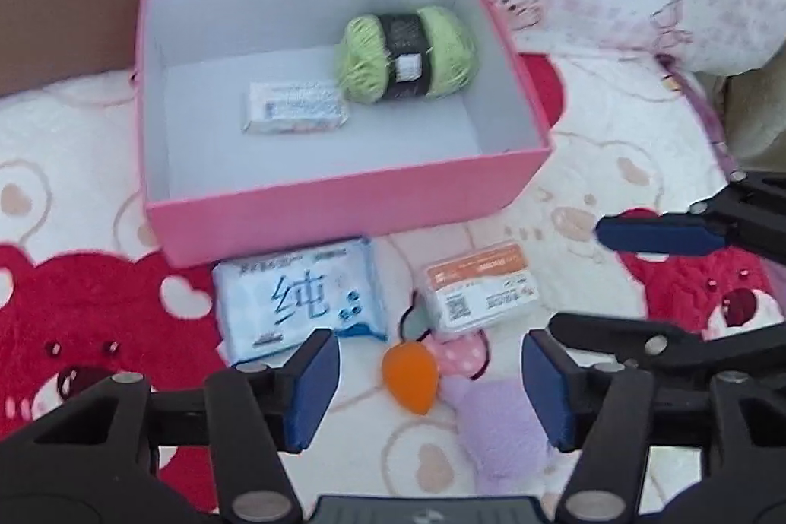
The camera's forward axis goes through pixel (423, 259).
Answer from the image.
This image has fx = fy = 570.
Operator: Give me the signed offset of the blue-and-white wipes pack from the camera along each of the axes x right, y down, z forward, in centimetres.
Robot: (-10.7, 6.6, 41.7)
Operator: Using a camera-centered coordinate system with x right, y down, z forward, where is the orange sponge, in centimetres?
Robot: (-1.1, 11.3, 40.1)
